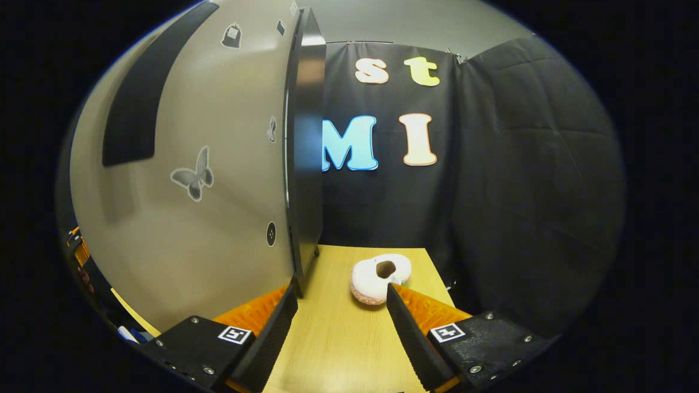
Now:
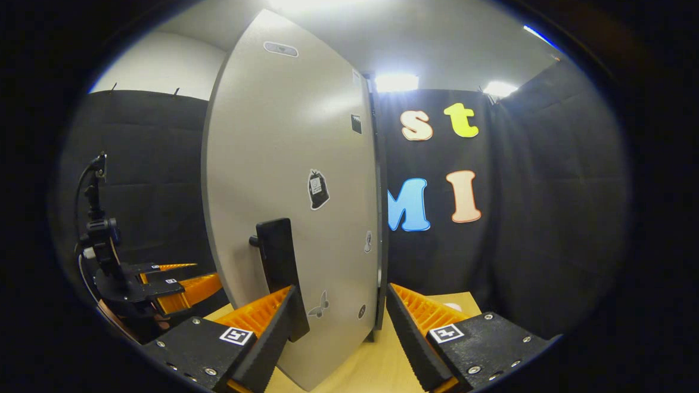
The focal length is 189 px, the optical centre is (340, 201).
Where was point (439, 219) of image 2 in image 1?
[389, 160]
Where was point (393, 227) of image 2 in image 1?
[338, 165]
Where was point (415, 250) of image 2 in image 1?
[360, 192]
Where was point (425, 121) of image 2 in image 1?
[382, 68]
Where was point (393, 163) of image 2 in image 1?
[342, 101]
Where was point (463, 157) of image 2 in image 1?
[420, 102]
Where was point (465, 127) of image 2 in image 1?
[425, 77]
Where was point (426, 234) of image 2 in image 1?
[374, 175]
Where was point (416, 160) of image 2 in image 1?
[368, 101]
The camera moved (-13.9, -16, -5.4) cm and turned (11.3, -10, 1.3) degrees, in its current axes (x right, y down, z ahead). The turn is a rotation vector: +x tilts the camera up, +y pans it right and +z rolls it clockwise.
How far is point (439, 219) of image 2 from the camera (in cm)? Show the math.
Match in image 1: (389, 160)
Lens distortion: too large to triangulate
Depth by eye ≈ 85.0 cm
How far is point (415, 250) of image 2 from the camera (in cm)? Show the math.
Match in image 1: (360, 192)
Lens distortion: too large to triangulate
Depth by eye ≈ 86.5 cm
